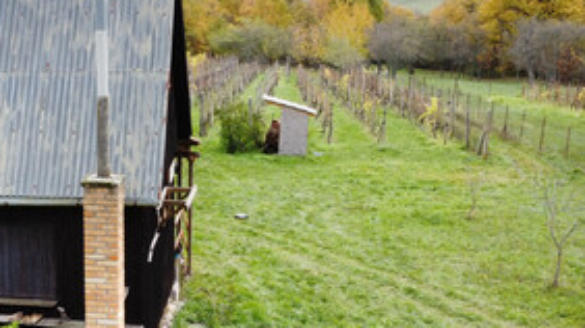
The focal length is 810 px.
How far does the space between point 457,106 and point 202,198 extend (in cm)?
2357

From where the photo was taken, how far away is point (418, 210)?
21.2 meters

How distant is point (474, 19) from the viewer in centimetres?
7061

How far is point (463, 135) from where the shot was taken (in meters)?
32.7

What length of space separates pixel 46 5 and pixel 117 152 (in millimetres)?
2524

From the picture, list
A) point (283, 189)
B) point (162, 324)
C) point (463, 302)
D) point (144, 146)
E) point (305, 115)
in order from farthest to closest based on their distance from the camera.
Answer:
point (305, 115), point (283, 189), point (463, 302), point (162, 324), point (144, 146)

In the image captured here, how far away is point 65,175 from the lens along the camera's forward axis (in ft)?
32.0

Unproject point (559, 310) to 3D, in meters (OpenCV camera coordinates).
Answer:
(4.58, 2.58, 14.95)

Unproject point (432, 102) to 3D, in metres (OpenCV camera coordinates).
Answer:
(5.57, -2.46, 34.60)

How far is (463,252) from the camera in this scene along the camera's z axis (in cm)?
1812

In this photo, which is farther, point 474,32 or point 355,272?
point 474,32

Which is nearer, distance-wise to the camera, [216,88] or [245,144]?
[245,144]

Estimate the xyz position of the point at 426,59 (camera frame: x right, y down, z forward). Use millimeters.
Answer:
(10779, -8594, 70296)

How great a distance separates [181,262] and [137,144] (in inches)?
198

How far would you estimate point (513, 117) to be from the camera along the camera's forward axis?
4118 cm

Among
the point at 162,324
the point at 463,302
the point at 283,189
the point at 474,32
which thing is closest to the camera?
the point at 162,324

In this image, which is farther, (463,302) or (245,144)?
(245,144)

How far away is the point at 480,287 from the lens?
630 inches

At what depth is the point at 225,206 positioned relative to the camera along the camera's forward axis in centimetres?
2104

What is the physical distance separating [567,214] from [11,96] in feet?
49.6

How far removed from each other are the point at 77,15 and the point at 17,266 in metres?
3.51

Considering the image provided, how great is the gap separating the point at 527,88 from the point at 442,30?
55.3 feet

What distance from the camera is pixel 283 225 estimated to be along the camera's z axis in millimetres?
19626
